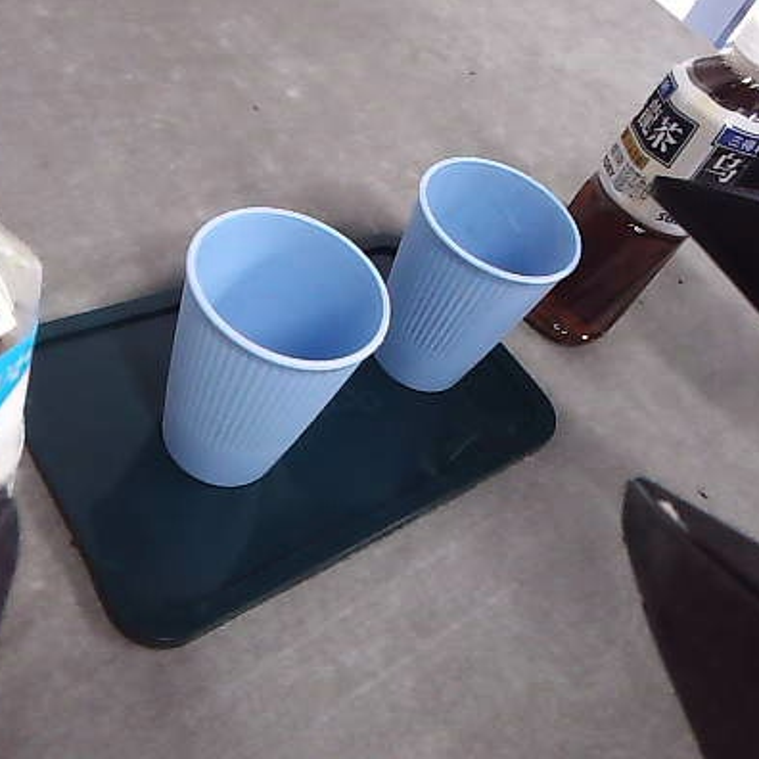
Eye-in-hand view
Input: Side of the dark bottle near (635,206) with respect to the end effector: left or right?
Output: Right
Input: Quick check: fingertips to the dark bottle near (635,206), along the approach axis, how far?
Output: 354 millimetres
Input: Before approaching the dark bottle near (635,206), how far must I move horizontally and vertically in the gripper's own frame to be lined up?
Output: Right by 167 millimetres; down by 46 millimetres
